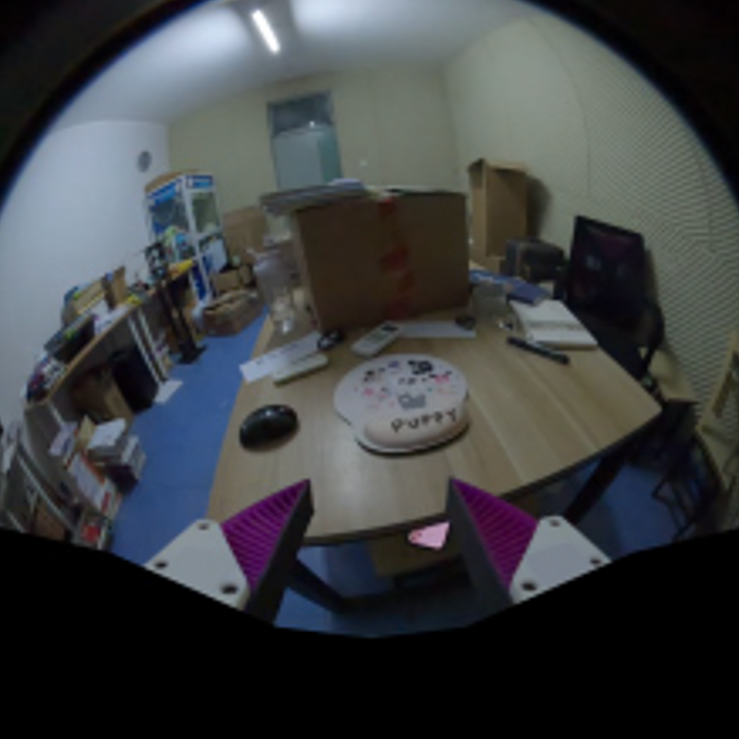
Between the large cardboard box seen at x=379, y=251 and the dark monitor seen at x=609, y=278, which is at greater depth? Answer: dark monitor
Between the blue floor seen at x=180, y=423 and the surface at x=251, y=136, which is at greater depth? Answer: surface at x=251, y=136
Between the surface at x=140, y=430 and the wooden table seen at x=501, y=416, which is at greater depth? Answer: surface at x=140, y=430
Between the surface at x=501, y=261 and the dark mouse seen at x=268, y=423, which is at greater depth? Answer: surface at x=501, y=261
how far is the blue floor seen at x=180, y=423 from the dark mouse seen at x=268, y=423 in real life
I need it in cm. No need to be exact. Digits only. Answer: 166
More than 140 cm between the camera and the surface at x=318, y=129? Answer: Yes.
